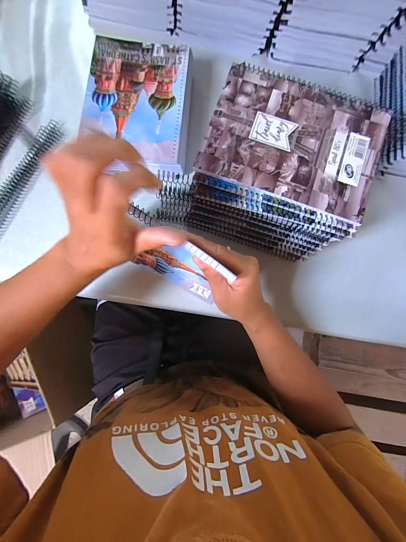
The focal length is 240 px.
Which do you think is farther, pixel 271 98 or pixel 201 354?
pixel 201 354

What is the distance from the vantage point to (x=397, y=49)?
0.380 meters

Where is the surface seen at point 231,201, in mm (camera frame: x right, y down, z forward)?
(34, -82, 281)

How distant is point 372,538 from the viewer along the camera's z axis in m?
0.161

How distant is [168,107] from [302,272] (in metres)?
0.327

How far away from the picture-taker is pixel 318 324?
36.6 cm

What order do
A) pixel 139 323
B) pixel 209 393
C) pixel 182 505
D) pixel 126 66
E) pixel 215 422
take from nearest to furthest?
pixel 182 505 < pixel 215 422 < pixel 209 393 < pixel 126 66 < pixel 139 323

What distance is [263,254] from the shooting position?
0.373 m

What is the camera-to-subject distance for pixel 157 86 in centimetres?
36.0

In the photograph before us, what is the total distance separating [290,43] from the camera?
407mm

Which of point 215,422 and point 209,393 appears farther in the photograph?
point 209,393

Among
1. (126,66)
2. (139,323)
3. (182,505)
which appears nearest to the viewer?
(182,505)

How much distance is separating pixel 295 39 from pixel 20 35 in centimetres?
47.3

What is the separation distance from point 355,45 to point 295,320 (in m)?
0.464

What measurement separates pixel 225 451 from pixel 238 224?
0.869 feet

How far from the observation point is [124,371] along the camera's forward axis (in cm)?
45.7

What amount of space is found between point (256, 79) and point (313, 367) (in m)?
0.367

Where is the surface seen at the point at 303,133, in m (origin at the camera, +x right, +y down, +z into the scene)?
(0.117, -0.159, 0.275)

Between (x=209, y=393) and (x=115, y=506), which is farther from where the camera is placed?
(x=209, y=393)

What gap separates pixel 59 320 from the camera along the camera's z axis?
1.761ft

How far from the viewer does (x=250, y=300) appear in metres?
0.264

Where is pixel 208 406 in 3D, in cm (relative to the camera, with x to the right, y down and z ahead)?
(0.7, 16.0, 27.9)

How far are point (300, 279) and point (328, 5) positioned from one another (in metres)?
0.407
